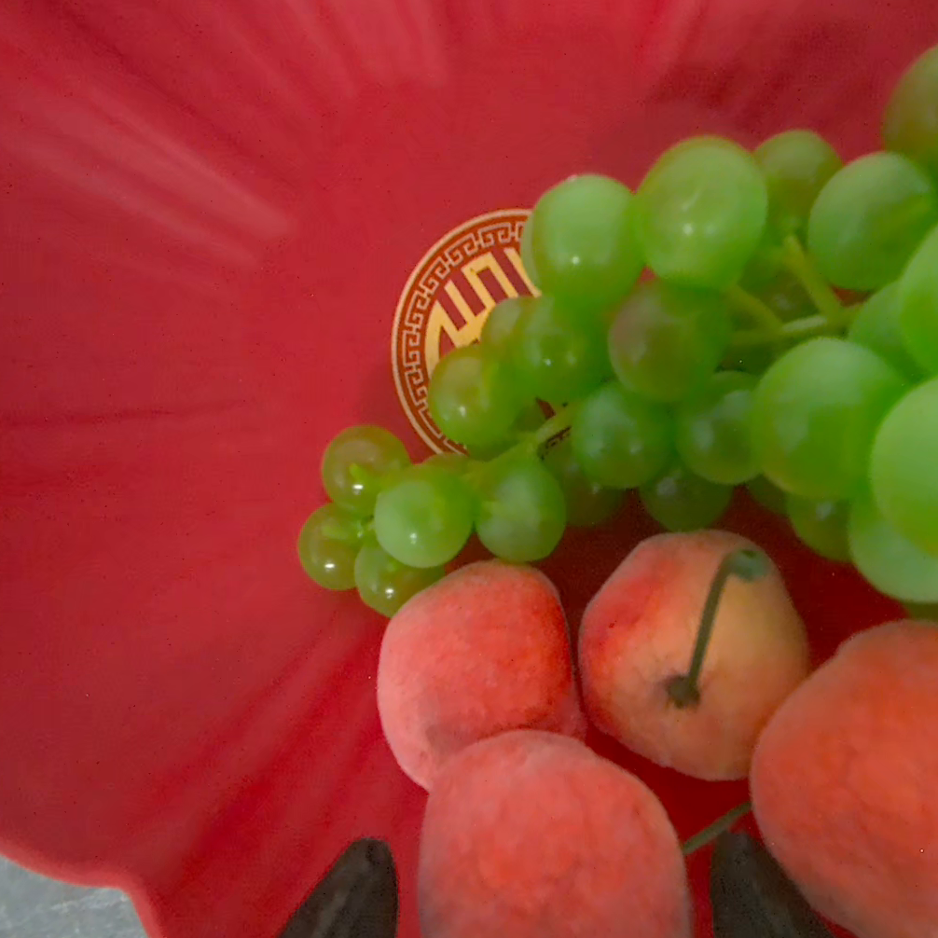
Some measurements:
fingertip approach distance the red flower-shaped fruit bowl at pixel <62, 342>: 7.8 centimetres
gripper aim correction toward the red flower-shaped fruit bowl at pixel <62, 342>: left: 10.5 centimetres, then up: 5.7 centimetres
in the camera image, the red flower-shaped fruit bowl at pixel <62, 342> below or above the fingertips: above
